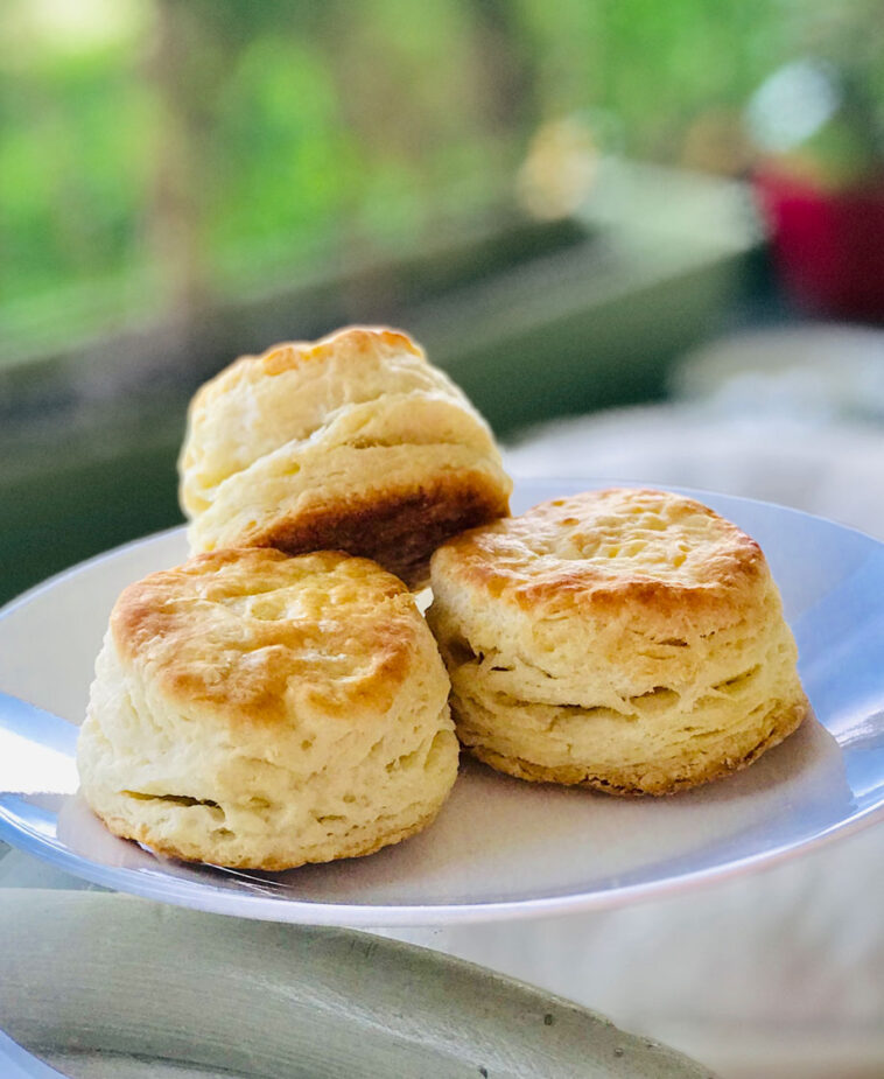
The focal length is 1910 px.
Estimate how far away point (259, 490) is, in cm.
35.3
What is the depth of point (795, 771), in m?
0.318
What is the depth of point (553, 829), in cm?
31.2
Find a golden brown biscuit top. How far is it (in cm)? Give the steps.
Position in the image: (608, 553)
Edge pixels: (433, 558), (759, 551)
Span in pixels = √((759 − 433)² + (558 − 551)²) = 326 px
Real span ≈ 5.9 cm
Depth = focal length × real span ÷ span in pixels = 1910 × 5.9 ÷ 326 = 34.6 cm
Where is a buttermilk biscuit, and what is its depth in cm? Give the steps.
Position in the image: (614, 644)
Edge pixels: (428, 612), (795, 675)
Span in pixels = √((795 − 428)² + (675 − 612)²) = 372 px
Real span ≈ 6.4 cm
Depth = focal length × real span ÷ span in pixels = 1910 × 6.4 ÷ 372 = 32.9 cm
